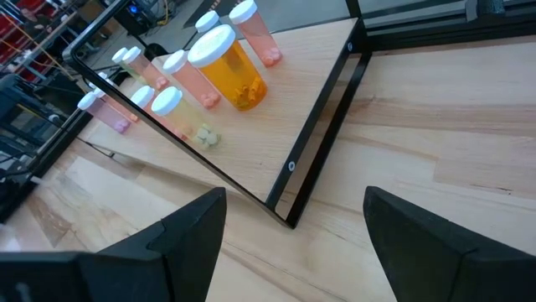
the pink medicine bottle near <179, 68> separation from fingertips - 17.6 centimetres
the cap near <213, 44> separation from fingertips - 13.8 centimetres
